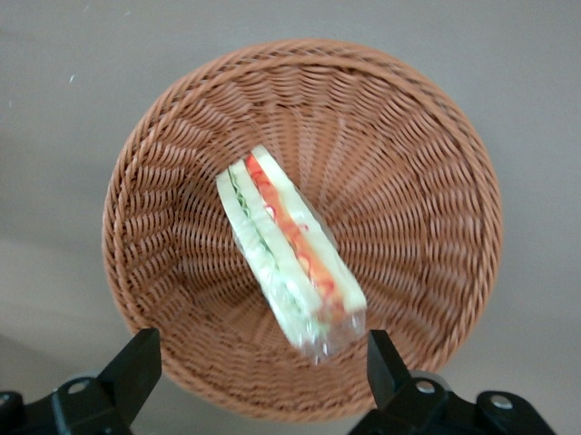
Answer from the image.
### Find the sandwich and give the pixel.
289,248

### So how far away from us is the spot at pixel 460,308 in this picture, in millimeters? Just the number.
273

